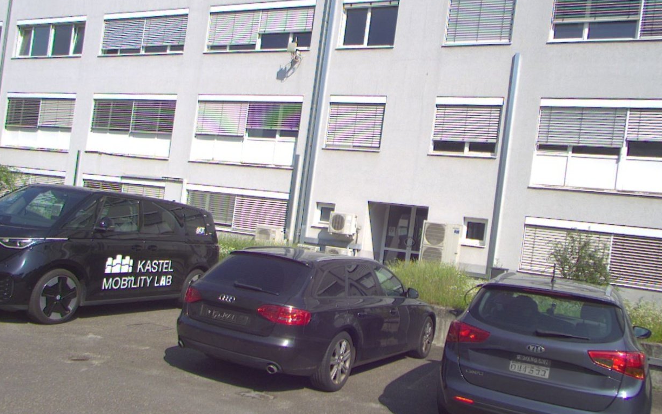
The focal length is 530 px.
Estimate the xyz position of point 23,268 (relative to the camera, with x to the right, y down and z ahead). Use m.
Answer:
(-3.87, 0.76, 6.81)

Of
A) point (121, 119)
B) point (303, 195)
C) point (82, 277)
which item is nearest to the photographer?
point (82, 277)

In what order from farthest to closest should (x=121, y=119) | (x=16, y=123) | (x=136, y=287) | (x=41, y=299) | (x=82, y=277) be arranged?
(x=16, y=123) > (x=121, y=119) > (x=136, y=287) > (x=82, y=277) > (x=41, y=299)

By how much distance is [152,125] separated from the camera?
24.5 m

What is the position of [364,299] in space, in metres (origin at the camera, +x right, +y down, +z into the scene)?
(0.39, 1.05, 6.18)

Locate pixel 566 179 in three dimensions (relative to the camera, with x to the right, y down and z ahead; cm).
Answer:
(619, -68, 1392)

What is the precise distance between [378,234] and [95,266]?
1069 cm

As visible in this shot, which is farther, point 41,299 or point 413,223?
point 413,223

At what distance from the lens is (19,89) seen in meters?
23.7

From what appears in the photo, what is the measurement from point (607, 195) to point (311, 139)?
28.4 ft

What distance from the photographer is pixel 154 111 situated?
24792 millimetres

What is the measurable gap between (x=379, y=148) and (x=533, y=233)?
5.08 meters

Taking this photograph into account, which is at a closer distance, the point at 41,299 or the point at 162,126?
the point at 41,299

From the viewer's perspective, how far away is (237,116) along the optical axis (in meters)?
18.7

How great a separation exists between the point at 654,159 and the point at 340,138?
862 centimetres

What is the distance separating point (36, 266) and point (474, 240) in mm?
11060

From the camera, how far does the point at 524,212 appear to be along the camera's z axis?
46.3 ft

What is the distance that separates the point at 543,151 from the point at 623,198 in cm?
233

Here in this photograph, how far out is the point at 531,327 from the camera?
13.6 ft

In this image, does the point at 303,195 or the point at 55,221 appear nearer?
the point at 55,221

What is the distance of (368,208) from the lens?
1613 centimetres

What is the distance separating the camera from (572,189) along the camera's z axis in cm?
1365

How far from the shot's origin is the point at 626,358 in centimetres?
392
